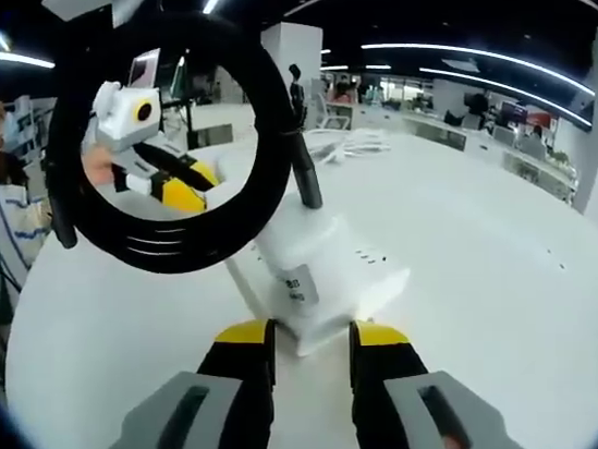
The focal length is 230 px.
Query: Which one is deeper in the image, the point at (511, 220) or the point at (273, 251)?
Result: the point at (511, 220)
Query: How far into the scene is the point at (374, 143), counting from the camera (m)?
Result: 0.466 m
Query: Looking at this photo, what's the depth of the point at (348, 383) (m)?
Result: 0.102 m
Query: How far from the camera would you say the point at (431, 180) is (m)?
Result: 0.377 m
Query: Compute the depth of the point at (277, 365) in camera coordinates. [m]
Result: 0.112 m
Query: how far is it the point at (368, 356) to the point at (511, 220)
[m]
Result: 0.371 m
Query: distance camera the point at (368, 356)
[m]
Result: 0.077 m
Query: Based on this photo, what's the distance between the point at (348, 383) and the point at (374, 143) (m)?
Result: 0.471 m
